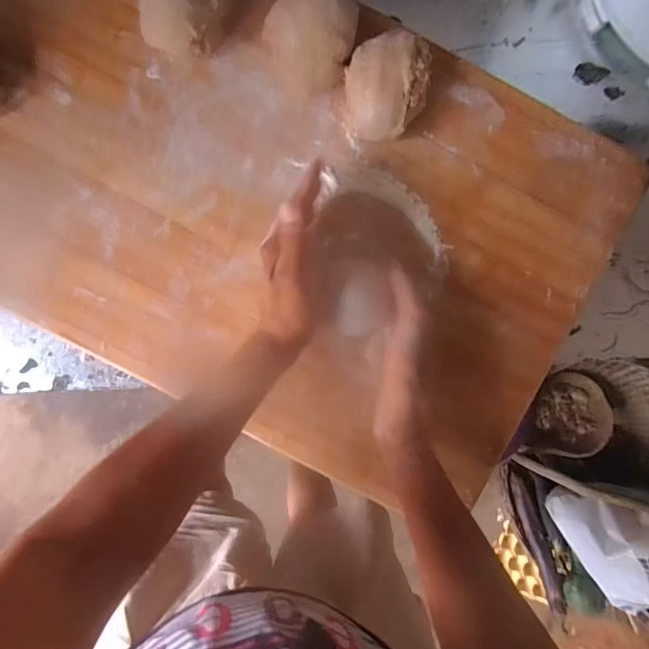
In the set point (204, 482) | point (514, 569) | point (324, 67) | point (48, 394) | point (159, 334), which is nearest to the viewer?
point (204, 482)

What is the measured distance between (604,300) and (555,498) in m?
0.85

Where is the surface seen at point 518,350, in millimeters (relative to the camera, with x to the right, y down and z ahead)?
(187, 25, 426)

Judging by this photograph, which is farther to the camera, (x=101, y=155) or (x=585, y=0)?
(x=585, y=0)

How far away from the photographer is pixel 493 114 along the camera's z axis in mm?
402

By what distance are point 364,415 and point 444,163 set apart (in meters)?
0.24

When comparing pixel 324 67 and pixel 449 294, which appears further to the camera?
pixel 449 294

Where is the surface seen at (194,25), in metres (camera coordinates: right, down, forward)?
(-0.111, -0.255, 0.356)

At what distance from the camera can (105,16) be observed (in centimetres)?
37.8

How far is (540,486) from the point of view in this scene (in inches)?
44.44

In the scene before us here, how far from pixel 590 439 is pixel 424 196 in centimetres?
105.2

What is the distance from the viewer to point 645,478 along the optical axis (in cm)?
121.6

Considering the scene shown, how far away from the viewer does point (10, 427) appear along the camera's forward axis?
1188 millimetres

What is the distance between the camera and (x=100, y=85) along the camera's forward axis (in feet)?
1.24

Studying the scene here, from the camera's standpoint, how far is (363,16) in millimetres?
423

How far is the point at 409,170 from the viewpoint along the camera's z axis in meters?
0.40

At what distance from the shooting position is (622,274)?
1.478 ft

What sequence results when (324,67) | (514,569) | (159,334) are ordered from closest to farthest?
(324,67) < (159,334) < (514,569)

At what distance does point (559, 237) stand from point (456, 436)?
0.692 feet

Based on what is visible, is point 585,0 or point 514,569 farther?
point 514,569

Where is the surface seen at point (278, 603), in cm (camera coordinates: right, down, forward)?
(-3.9, 23.6, 36.5)

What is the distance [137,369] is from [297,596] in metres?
0.26

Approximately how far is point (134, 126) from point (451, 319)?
1.135ft
